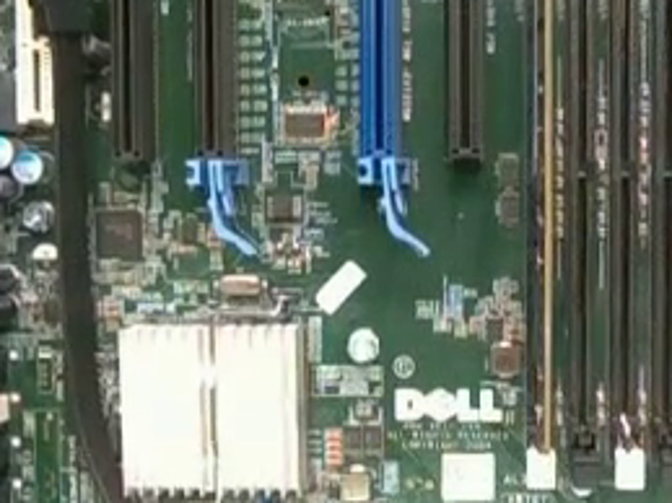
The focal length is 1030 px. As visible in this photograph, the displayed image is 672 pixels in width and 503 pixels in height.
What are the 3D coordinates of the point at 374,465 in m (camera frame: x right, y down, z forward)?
(0.010, 0.054, 0.257)

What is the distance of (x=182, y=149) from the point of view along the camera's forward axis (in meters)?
0.261

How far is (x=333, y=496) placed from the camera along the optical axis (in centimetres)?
25.8

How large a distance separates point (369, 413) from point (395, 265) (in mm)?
38

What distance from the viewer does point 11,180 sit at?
0.863ft

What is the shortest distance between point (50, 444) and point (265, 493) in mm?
58

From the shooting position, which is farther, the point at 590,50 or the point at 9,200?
the point at 9,200

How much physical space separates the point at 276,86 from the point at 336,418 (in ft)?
0.276

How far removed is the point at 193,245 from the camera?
0.857 feet

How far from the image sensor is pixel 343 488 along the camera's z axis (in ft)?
0.840

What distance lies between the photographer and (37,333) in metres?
0.270

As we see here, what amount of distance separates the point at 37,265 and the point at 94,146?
0.034m

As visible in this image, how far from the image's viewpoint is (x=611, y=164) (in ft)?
0.795

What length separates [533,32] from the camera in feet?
0.803

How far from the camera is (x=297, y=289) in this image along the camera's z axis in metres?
0.258

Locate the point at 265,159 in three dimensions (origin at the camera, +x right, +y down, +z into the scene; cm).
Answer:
(-1.7, -2.3, 25.8)

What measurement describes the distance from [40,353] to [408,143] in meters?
0.108

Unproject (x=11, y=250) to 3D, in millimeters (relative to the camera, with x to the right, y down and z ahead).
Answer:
(-82, 0, 269)

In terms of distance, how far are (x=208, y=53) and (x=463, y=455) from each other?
117mm

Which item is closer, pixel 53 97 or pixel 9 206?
pixel 53 97
